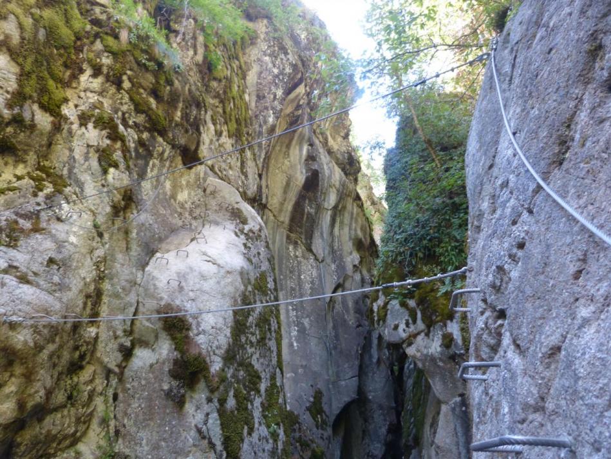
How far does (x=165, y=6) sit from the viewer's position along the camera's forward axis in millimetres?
8721

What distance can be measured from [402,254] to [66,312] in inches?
286

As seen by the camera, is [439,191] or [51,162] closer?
[51,162]

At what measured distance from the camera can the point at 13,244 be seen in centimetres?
486

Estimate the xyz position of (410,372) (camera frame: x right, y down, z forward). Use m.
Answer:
(2.77, 3.78, 11.82)

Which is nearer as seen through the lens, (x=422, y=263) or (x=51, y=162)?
(x=51, y=162)

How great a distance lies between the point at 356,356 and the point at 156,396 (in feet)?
26.6

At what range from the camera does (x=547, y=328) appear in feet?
6.99

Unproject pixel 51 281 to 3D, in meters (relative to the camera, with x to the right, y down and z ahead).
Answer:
(-2.86, 0.58, 5.05)

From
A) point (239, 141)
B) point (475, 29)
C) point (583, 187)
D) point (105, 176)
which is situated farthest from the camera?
point (239, 141)

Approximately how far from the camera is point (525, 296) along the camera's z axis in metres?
2.50

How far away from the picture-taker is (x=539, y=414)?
212 cm

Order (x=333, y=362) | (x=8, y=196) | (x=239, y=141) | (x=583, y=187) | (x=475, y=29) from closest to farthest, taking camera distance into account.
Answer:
(x=583, y=187) < (x=8, y=196) < (x=475, y=29) < (x=239, y=141) < (x=333, y=362)

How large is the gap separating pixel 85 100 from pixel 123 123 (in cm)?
57

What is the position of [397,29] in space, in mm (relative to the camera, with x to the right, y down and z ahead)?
(1761, -3811, 8561)

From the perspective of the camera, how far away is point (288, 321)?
11039 millimetres

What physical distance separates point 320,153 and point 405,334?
6.72 m

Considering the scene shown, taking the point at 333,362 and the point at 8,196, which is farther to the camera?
the point at 333,362

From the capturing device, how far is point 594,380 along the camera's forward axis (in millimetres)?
1627

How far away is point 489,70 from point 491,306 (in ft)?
8.76

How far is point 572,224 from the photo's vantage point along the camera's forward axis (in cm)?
206

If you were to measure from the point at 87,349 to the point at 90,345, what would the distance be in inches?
2.1
